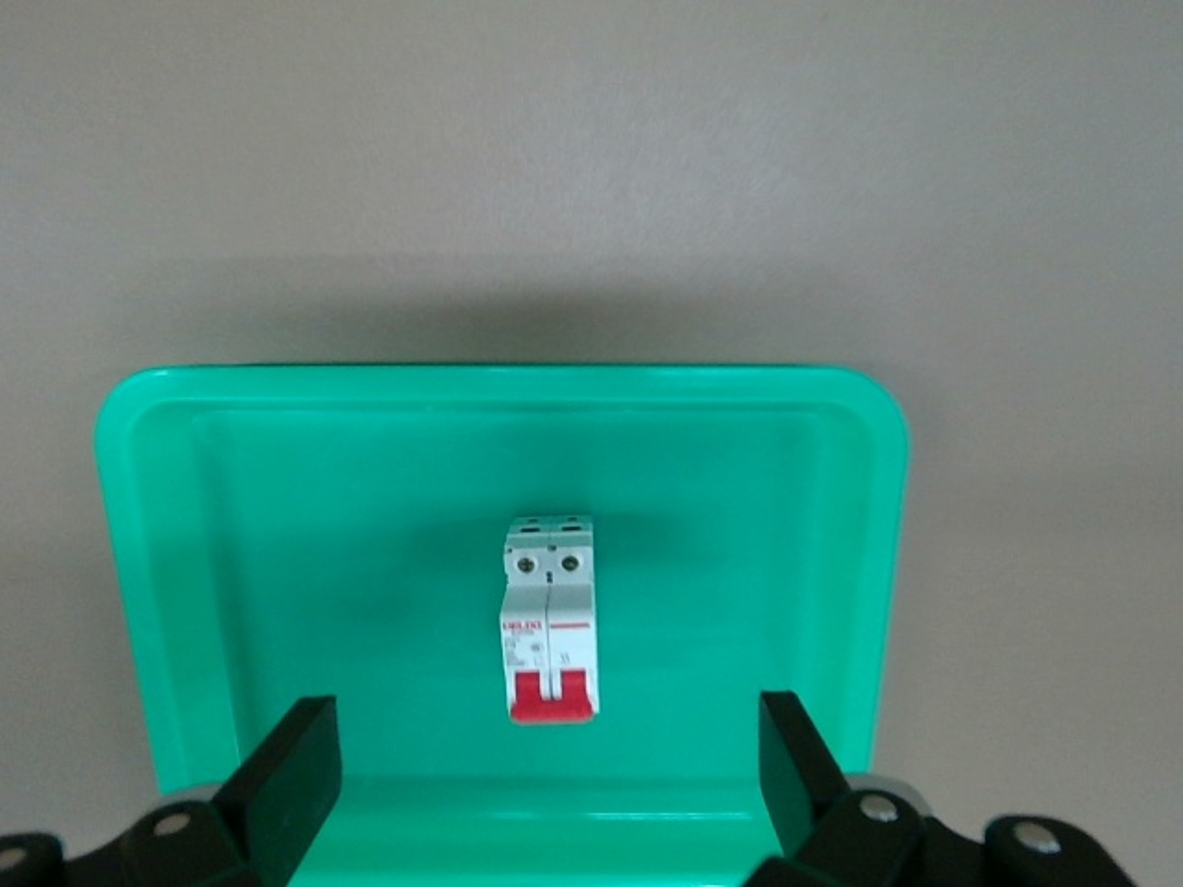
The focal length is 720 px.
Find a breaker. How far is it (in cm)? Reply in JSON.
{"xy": [548, 608], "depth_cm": 26.9}
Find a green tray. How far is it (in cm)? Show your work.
Location: (309, 516)
Edge pixels: (130, 626), (886, 626)
Span in pixels = 886 − 130 = 756 px
Real span ≈ 32.7 cm
Distance = focal length × real span ÷ span in pixels = 720 × 32.7 ÷ 756 = 31.1 cm
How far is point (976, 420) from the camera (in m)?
0.310
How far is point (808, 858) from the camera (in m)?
0.091
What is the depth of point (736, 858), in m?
0.350
